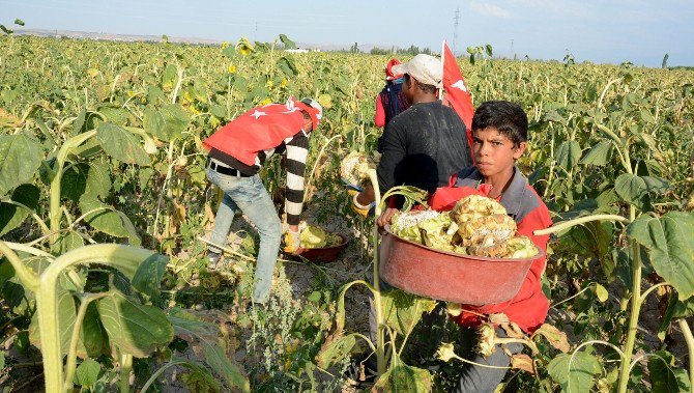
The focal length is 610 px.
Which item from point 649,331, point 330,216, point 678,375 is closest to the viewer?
point 678,375

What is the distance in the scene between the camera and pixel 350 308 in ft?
12.6

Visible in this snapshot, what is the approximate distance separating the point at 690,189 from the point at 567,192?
3.06 feet

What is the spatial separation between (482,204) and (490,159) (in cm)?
60

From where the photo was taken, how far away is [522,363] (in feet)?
6.54

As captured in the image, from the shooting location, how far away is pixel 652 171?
2898mm

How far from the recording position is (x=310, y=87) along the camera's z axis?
924cm

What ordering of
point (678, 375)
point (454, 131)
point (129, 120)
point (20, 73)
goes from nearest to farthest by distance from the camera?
1. point (678, 375)
2. point (454, 131)
3. point (129, 120)
4. point (20, 73)

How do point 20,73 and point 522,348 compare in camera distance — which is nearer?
point 522,348

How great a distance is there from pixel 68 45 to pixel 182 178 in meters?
19.2

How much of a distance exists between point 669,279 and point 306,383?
1.63 meters

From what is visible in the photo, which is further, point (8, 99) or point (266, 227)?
point (8, 99)

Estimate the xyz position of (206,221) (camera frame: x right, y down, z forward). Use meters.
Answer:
(-1.15, 0.20, 4.95)

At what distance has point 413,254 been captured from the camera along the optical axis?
1.66m

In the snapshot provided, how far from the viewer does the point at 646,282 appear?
4.13 m

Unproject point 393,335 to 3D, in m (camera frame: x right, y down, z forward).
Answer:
(0.17, 0.51, 2.21)

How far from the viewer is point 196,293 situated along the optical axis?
3.62 m

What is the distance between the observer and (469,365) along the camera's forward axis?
2230 mm

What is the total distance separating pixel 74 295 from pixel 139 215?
133 inches

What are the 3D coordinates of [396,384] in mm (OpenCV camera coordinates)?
(159, 604, 1954)

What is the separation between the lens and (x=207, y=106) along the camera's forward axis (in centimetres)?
562

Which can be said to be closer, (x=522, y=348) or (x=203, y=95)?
(x=522, y=348)

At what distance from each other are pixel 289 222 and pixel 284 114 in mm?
829
